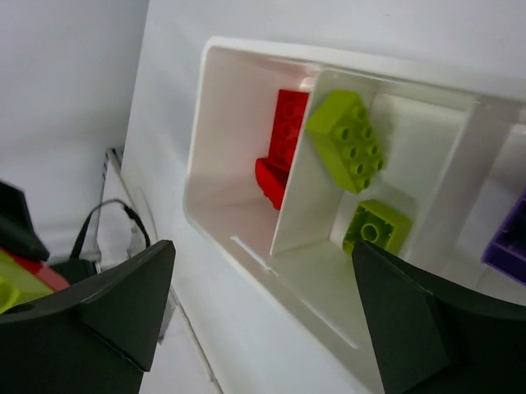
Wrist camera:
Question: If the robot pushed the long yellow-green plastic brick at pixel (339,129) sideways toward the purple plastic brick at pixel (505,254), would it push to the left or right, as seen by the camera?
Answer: Right.

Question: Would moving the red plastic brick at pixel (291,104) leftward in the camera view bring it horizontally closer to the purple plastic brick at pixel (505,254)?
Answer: No.

